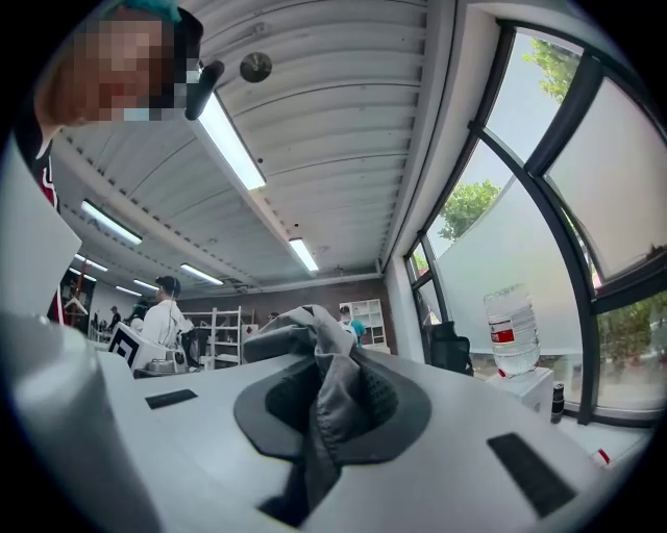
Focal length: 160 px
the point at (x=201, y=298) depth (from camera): 4.9 metres
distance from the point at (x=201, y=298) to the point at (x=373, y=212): 6.6 metres
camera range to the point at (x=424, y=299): 3.0 metres
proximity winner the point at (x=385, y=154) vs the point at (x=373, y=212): the point at (x=385, y=154)
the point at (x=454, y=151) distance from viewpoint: 1.2 metres
